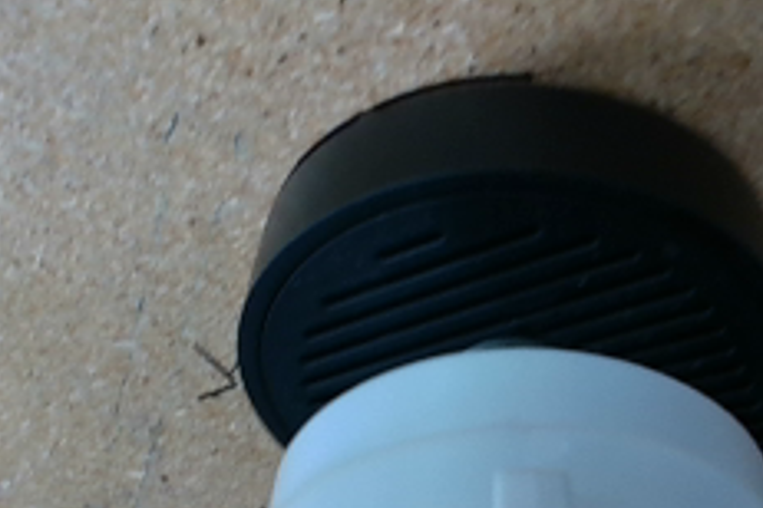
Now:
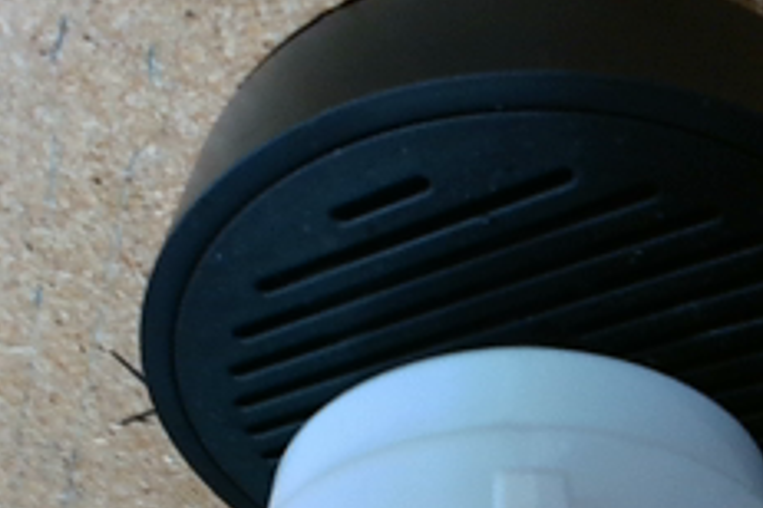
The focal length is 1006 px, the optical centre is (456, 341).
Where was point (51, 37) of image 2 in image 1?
[165, 127]
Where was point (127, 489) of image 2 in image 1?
[199, 451]
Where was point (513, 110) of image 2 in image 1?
[497, 190]
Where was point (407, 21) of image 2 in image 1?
[424, 124]
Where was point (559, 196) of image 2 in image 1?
[529, 242]
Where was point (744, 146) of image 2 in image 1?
[650, 211]
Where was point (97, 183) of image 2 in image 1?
[192, 224]
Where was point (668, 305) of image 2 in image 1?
[607, 311]
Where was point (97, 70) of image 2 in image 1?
[197, 149]
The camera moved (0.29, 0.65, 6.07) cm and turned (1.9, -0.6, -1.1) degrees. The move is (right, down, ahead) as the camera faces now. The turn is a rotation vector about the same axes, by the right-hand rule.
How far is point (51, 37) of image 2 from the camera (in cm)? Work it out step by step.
Match in image 1: (165, 127)
Lens distortion: small
Corrected for the turn = (165, 127) rotated by (-1.9, 0.6, 1.1) degrees = (182, 157)
Disparity in x = 182 − 51 = 131 px
Pixels from centre = 182 − 456 = -274 px
Depth = (focal length × move right − pixels from centre × move ahead) ÷ disparity = (1006 × 0.29 − (-274) × 6.07) ÷ 131 = (291.74 − (-1663.18)) ÷ 131 = 1954.92 ÷ 131 = 14.9 cm
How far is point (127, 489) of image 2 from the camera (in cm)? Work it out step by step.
Match in image 1: (199, 451)
Lens distortion: small
Corrected for the turn = (199, 451) rotated by (-1.9, 0.6, 1.1) degrees = (207, 480)
Disparity in x = 207 − 127 = 80 px
Pixels from centre = 207 − 456 = -249 px
Depth = (focal length × move right − pixels from centre × move ahead) ÷ disparity = (1006 × 0.29 − (-249) × 6.07) ÷ 80 = (291.74 − (-1511.43)) ÷ 80 = 1803.17 ÷ 80 = 22.5 cm
